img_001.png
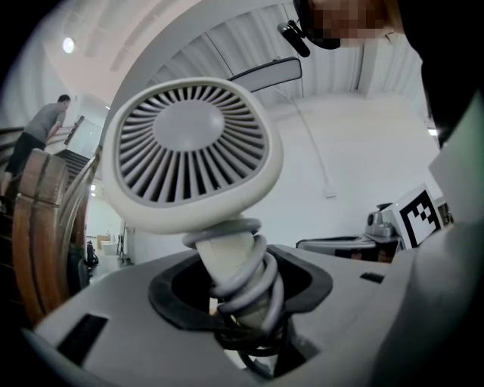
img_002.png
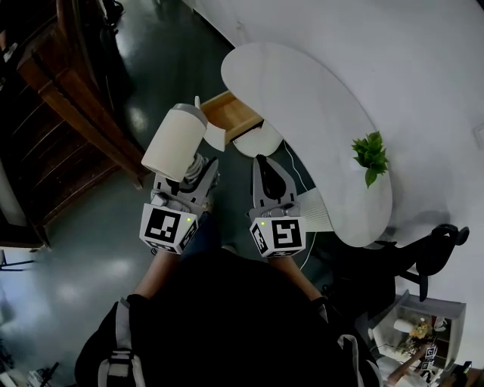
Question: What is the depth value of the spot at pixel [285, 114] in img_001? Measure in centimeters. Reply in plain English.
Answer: 129 cm from the camera.

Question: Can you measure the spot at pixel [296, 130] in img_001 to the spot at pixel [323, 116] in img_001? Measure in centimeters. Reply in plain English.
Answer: It comes to 41 cm.

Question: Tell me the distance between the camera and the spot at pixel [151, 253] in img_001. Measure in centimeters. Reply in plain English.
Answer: The depth is 174 cm.

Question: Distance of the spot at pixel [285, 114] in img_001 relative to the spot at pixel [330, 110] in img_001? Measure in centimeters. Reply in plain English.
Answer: I get 59 cm.

